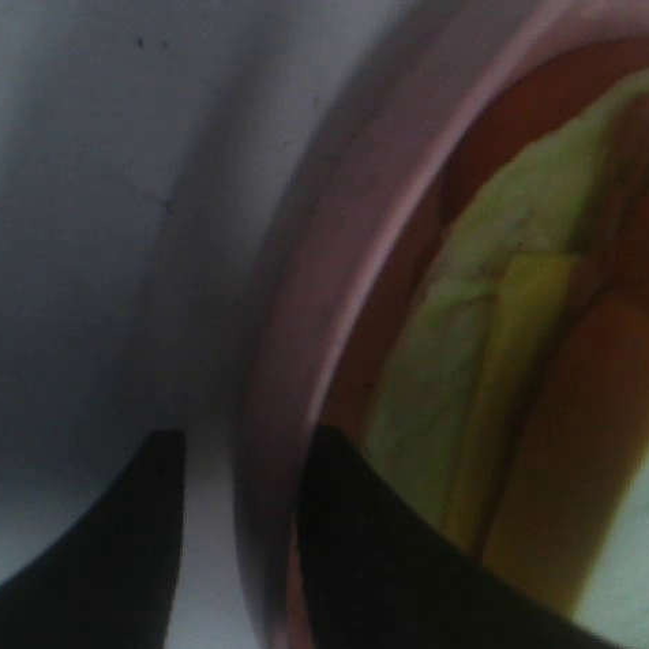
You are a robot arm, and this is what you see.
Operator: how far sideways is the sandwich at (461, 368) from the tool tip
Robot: The lateral shift required before the jaws line up with the sandwich at (461, 368) is 35 mm right.
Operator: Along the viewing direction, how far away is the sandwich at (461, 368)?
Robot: The estimated depth of the sandwich at (461, 368) from the camera is 111 mm.
